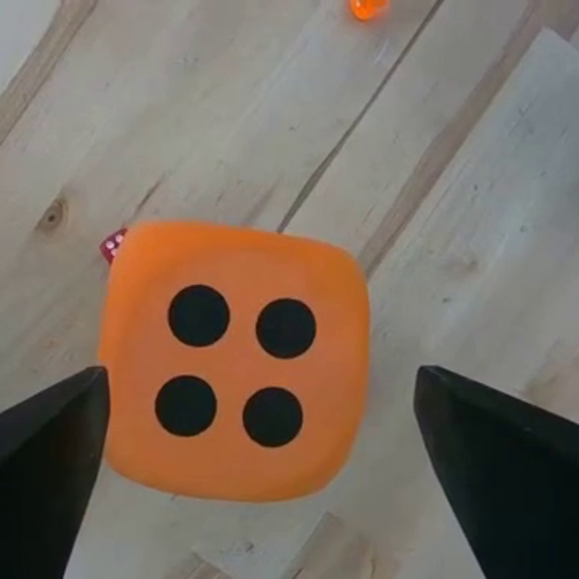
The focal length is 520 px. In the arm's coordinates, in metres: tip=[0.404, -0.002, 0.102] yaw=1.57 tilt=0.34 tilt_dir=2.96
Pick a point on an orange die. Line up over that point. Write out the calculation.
Orange die: pixel (235, 362)
Spot straight below the gripper: (246, 360)
Gap right in the picture ≈ -0.003 m
Gap up in the picture ≈ -0.001 m
Picture right, in the arm's axes = (cos(yaw), sin(yaw)) = (cos(1.57), sin(1.57)) = (0.001, 1.000)
Picture up, in the arm's axes = (-sin(yaw), cos(yaw)) = (-1.000, 0.001)
Move = gap right × picture right + gap up × picture up = -0.003 × (0.001, 1.000) + (-0.001) × (-1.000, 0.001) = (0.001, -0.003) m
Goal = tip + move = (0.404, -0.002) + (0.001, -0.003) = (0.405, -0.005) m
Length of the move = √(0.001² + (-0.003)²) = 0.003 m
Lined up to begin with (within 0.02 m)? 0.003 < 0.02, so yes
